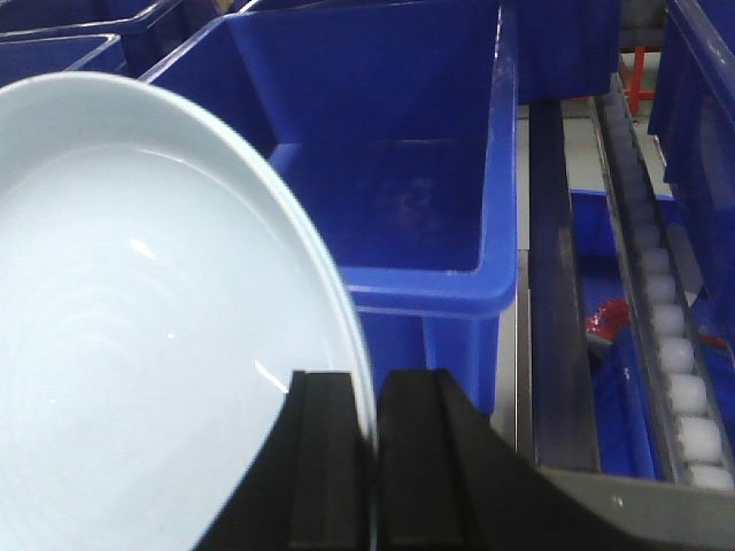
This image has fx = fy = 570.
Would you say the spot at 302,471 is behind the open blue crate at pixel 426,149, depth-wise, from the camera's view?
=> No
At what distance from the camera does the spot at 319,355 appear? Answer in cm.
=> Close to 13.4 centimeters.
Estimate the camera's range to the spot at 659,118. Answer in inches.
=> About 23.2 inches from the camera.
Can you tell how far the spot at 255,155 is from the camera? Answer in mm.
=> Around 121 millimeters.
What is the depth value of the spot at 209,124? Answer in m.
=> About 0.118 meters.
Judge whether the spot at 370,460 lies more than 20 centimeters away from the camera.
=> No
